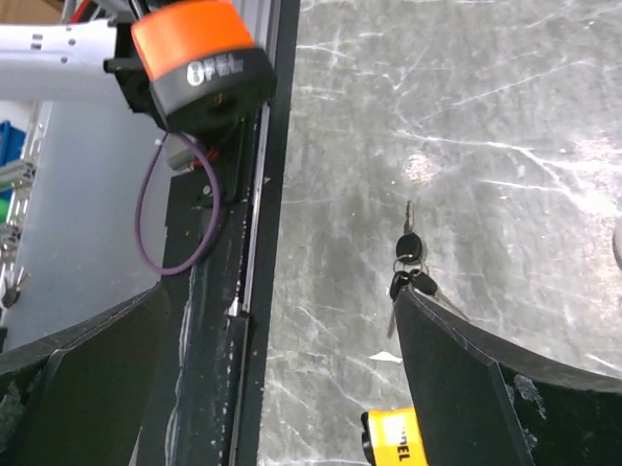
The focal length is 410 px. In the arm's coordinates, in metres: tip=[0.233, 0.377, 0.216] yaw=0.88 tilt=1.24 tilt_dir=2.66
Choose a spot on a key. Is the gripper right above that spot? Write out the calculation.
Key: pixel (409, 245)
Where the gripper would land: (426, 340)
Error right in the image ≈ -0.004 m
Error up in the image ≈ 0.074 m
Image right, in the arm's axes = (cos(yaw), sin(yaw)) = (cos(0.88), sin(0.88)) = (0.637, 0.771)
Image up, in the arm's axes = (-sin(yaw), cos(yaw)) = (-0.771, 0.637)
Move = error right × image right + error up × image up = -0.004 × (0.637, 0.771) + 0.074 × (-0.771, 0.637) = (-0.060, 0.044) m
Target = tip + move = (0.233, 0.377) + (-0.060, 0.044) = (0.173, 0.421) m
Distance to move = √((-0.060)² + 0.044²) = 0.074 m
Lined up (within 0.02 m)? 0.074 ≥ 0.02, so no
